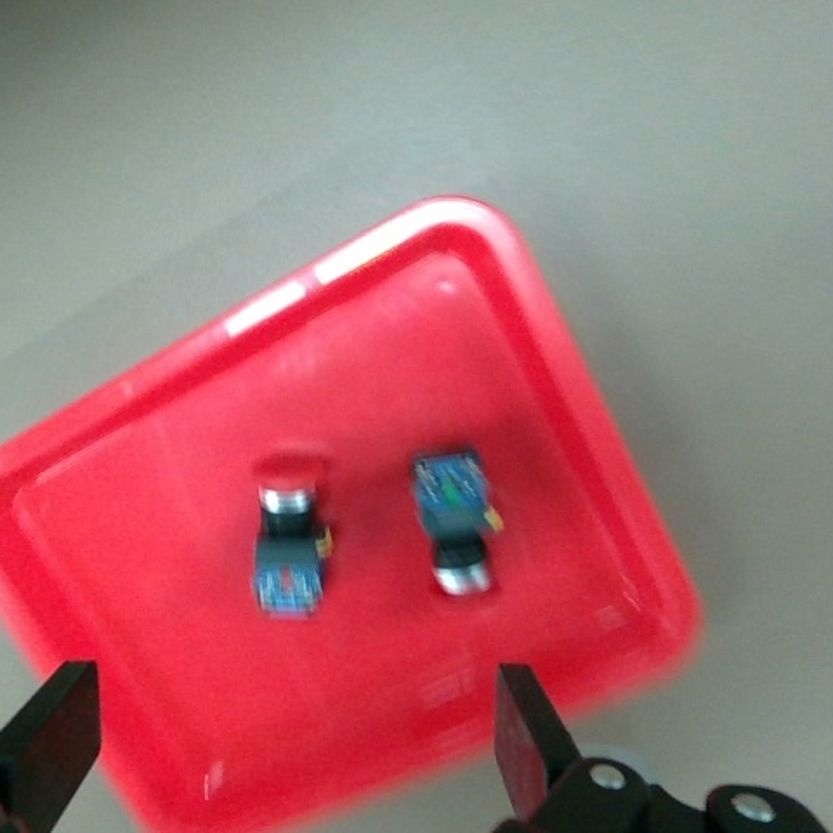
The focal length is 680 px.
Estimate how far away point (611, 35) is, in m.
0.30
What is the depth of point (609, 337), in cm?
32.9
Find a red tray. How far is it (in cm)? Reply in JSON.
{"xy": [615, 471], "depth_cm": 31.4}
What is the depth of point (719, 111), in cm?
30.4
